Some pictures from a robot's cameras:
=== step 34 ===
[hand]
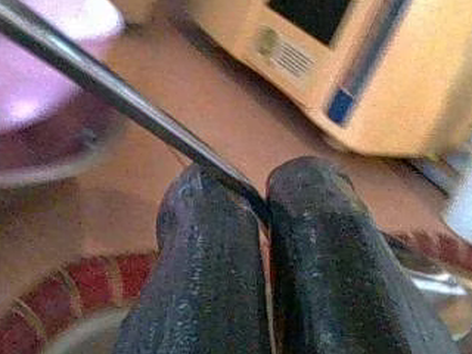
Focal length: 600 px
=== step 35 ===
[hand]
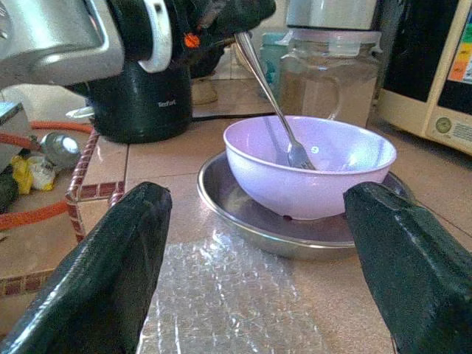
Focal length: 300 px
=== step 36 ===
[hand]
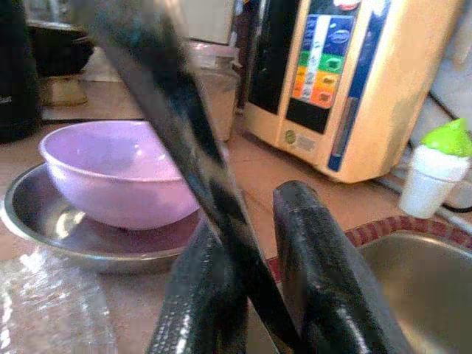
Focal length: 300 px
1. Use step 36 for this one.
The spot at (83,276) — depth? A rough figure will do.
196 millimetres.
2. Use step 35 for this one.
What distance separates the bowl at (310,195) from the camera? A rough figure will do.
213 millimetres.
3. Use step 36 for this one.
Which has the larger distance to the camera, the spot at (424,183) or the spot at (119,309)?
The spot at (424,183).
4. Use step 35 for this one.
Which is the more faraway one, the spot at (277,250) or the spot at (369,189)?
The spot at (277,250).
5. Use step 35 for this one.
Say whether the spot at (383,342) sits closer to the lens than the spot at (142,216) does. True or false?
False.
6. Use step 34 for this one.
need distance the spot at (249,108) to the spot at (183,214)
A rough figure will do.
327 millimetres.
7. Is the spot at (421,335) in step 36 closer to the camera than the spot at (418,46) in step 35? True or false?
True.
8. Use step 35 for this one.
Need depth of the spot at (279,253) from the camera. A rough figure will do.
208 millimetres.
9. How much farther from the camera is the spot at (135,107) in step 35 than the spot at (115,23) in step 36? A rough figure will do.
343 millimetres.
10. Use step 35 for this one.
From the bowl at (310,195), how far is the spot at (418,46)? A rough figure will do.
313 millimetres.
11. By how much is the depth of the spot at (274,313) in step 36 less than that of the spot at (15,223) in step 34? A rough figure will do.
143 millimetres.
